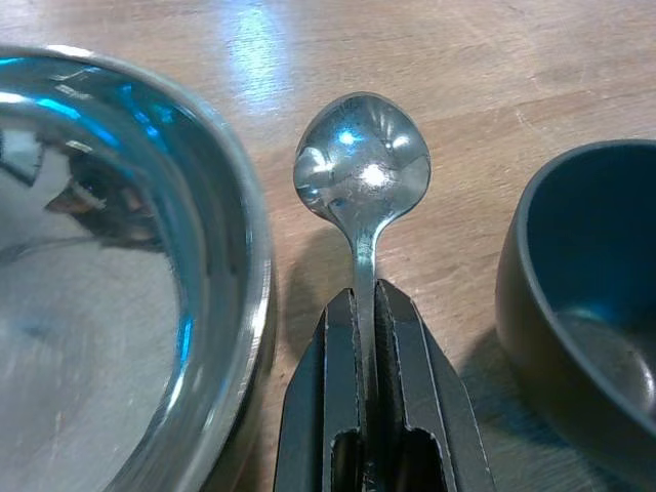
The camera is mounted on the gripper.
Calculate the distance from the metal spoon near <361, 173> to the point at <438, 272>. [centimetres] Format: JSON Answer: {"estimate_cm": 6.1}
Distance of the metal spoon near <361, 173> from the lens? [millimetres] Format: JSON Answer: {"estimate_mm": 127}
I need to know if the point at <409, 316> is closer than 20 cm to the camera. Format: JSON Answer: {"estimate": true}
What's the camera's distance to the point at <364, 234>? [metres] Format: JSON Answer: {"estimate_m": 0.118}
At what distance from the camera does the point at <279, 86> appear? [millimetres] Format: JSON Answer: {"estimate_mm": 235}
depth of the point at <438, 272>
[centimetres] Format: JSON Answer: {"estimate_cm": 16.7}
